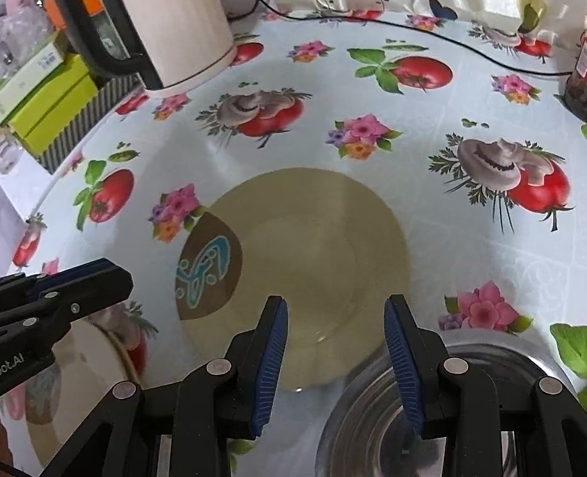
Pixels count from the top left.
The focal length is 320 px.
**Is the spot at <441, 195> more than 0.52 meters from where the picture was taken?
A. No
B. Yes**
A

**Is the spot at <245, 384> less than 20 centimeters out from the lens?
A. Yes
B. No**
A

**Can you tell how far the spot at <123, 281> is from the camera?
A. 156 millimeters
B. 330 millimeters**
A

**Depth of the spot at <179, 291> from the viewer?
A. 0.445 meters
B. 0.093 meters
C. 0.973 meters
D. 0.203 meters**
D

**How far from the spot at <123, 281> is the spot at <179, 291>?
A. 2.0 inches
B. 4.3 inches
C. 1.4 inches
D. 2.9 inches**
A

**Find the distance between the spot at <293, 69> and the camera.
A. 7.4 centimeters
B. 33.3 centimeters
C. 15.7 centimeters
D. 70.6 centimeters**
B

